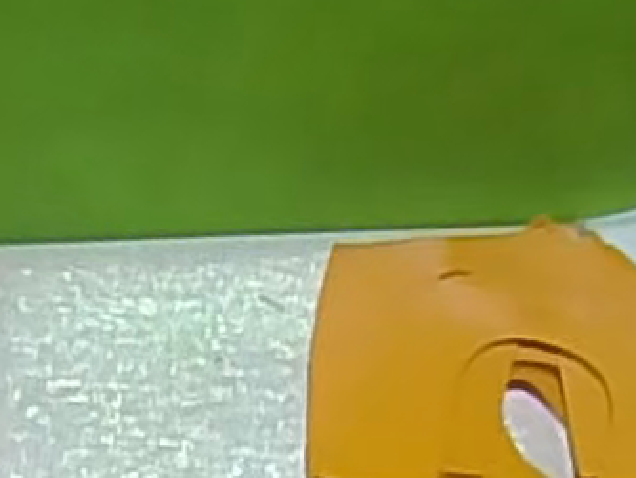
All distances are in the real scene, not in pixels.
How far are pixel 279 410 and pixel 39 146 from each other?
159 millimetres

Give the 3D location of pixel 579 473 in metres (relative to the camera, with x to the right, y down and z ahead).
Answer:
(0.105, 0.094, 0.599)

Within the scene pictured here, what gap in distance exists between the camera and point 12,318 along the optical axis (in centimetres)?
64.4

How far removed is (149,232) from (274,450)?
133 millimetres

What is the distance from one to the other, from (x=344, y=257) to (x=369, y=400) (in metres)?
0.07

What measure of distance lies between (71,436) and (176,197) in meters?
0.13

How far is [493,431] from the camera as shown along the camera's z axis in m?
0.60

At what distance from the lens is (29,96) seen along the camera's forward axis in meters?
0.65

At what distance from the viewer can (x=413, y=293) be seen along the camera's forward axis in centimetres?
62.5

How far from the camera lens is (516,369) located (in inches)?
24.67

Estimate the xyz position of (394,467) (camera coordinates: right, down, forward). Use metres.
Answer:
(0.029, 0.088, 0.578)

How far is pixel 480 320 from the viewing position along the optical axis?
0.63 metres

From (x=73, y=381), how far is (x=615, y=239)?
24.8 centimetres

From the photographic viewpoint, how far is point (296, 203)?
2.263 feet

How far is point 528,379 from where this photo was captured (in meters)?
0.63

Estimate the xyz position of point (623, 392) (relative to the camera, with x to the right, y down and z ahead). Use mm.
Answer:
(126, 63, 617)

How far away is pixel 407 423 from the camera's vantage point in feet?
1.93
